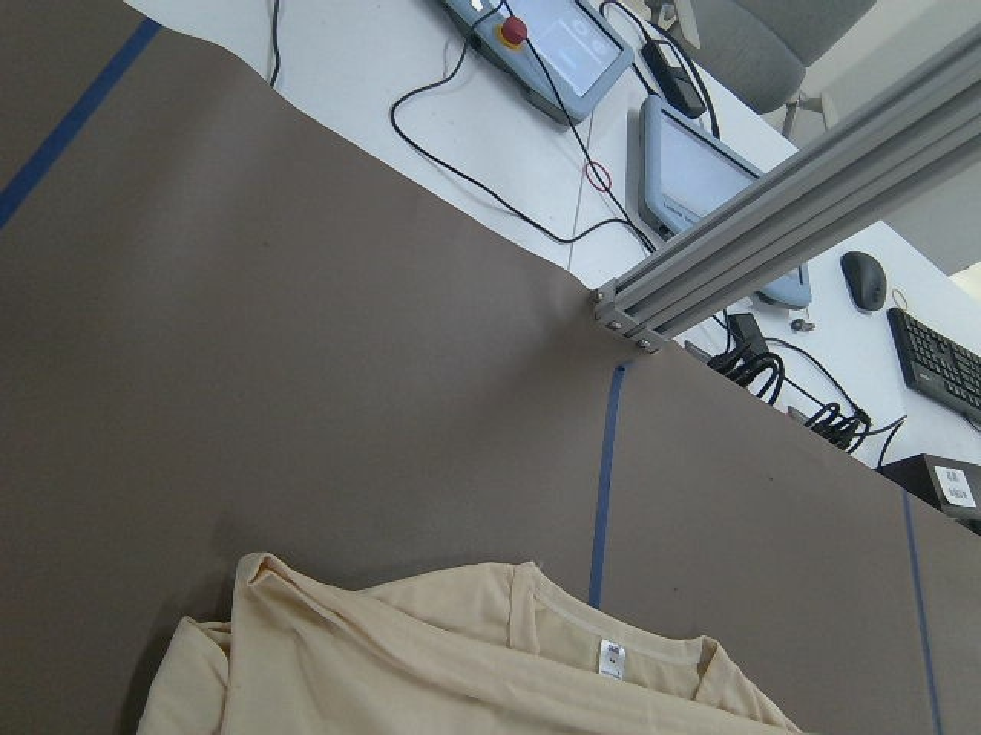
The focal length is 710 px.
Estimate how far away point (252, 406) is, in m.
0.388
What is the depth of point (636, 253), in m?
0.843
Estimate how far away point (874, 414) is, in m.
1.011
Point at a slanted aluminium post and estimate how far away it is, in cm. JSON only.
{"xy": [797, 186], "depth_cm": 43.3}
